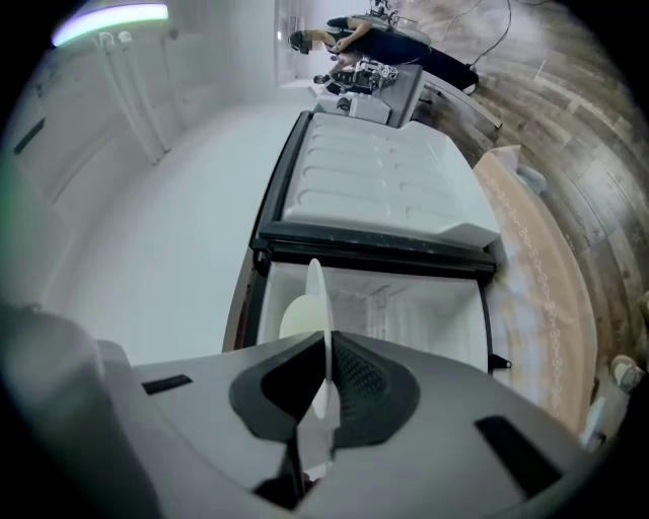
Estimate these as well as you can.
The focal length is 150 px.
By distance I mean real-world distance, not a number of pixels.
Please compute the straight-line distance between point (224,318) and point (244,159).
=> About 967 millimeters.
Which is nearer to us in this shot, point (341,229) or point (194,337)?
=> Point (341,229).
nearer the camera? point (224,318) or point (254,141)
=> Point (224,318).
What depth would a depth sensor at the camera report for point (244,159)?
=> About 838 millimeters.
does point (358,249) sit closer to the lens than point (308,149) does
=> Yep.
